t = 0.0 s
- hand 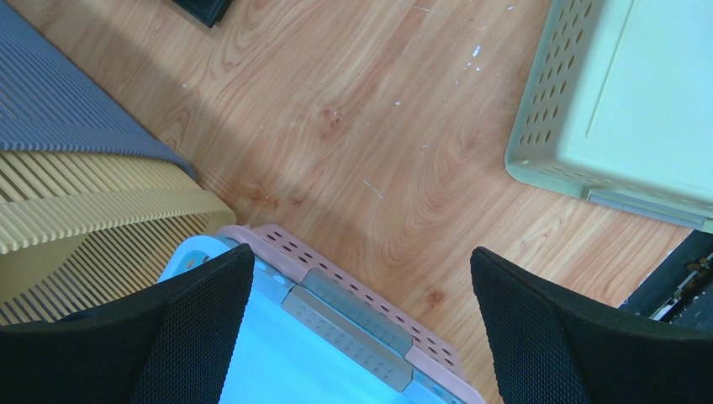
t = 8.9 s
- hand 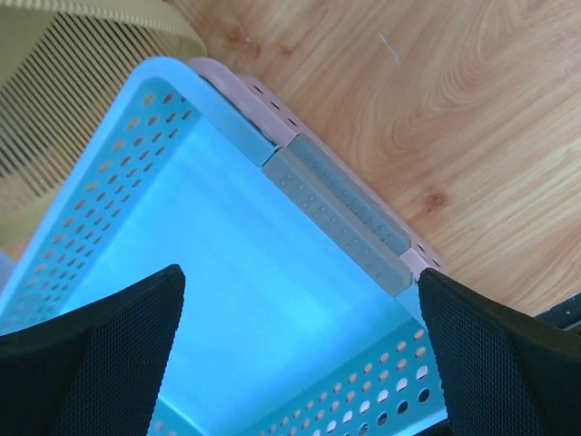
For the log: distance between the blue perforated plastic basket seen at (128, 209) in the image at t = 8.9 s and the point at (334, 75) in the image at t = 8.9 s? 18.3 centimeters.
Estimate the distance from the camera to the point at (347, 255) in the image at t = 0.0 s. 30.9 centimeters.
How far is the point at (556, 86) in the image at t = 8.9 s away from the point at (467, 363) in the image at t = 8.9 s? 19.9 centimeters.
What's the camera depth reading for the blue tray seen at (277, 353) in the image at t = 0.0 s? 29.0 centimeters.
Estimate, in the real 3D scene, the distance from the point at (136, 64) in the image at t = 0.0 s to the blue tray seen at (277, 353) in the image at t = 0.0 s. 27.6 centimeters.
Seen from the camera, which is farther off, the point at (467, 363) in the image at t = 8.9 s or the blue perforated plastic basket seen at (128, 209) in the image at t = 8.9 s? The blue perforated plastic basket seen at (128, 209) in the image at t = 8.9 s.
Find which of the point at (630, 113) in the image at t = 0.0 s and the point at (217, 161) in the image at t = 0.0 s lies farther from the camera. The point at (217, 161) in the image at t = 0.0 s.
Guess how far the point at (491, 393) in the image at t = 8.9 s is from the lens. 8.9 centimeters.
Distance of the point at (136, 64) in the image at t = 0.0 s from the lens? 31.4 centimeters.
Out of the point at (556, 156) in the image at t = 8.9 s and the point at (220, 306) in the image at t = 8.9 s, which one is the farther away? The point at (220, 306) in the image at t = 8.9 s.
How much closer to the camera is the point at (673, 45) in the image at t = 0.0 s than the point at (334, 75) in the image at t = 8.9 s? 6.9 centimeters.
